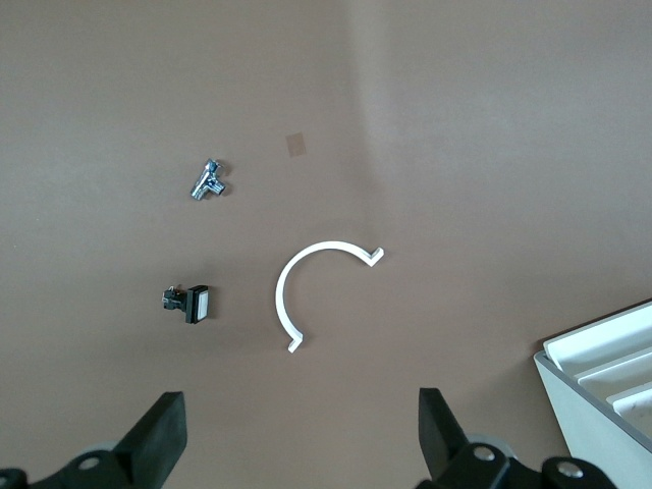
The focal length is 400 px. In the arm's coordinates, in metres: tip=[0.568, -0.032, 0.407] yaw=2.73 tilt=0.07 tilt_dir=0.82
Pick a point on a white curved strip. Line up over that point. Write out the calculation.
White curved strip: at (327, 245)
Spot straight below the gripper: (328, 248)
Offset right in the image ≈ -0.002 m
Offset up in the image ≈ 0.005 m
Image right, in the arm's axes = (cos(yaw), sin(yaw)) = (cos(2.73), sin(2.73)) = (-0.916, 0.400)
Image up, in the arm's axes = (-sin(yaw), cos(yaw)) = (-0.400, -0.916)
Move = offset right * image right + offset up * image up = -0.002 * (-0.916, 0.400) + 0.005 * (-0.400, -0.916) = (0.000, -0.005) m
New position = tip + move = (0.568, -0.032) + (0.000, -0.005) = (0.568, -0.037) m
Length of the move = sqrt(0.000^2 + (-0.005)^2) = 0.005 m
Lined up before the move (within 0.02 m)? 0.005 < 0.02, so yes
